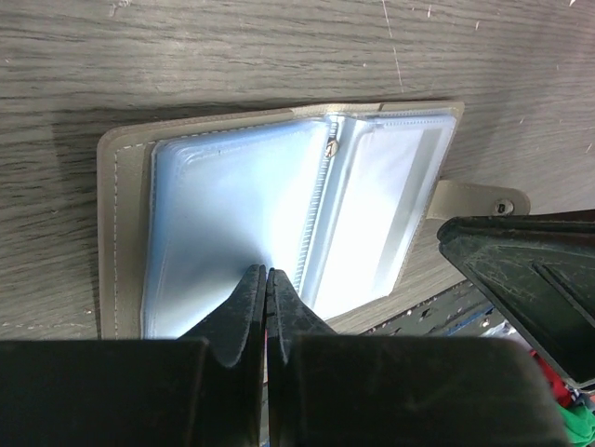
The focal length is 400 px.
From this vantage point, how far off is pixel (153, 47)?
[A] 19 centimetres
[B] 9 centimetres
[C] 39 centimetres
-> [B]
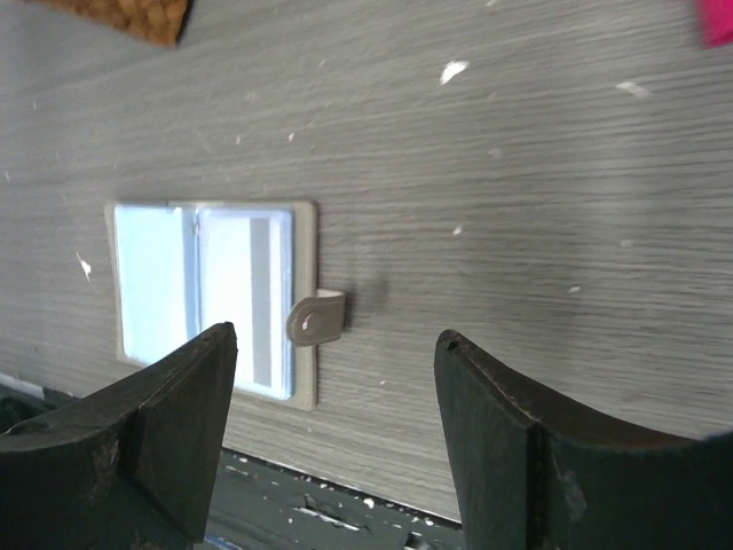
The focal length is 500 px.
From this vantage point, how far off is pixel (726, 259)?
[A] 23 centimetres
[B] 16 centimetres
-> [B]
